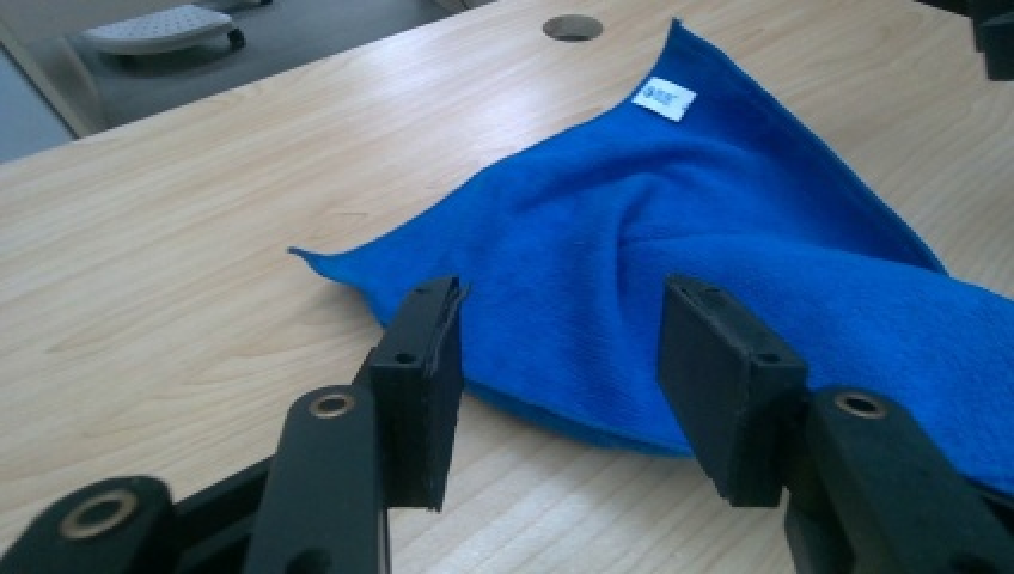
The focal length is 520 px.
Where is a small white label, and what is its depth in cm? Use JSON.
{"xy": [666, 99], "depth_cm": 32.5}
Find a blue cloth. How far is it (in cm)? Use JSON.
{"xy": [716, 197], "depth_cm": 27.7}
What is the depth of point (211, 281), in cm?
25.8
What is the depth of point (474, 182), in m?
0.280
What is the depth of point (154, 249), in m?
0.274
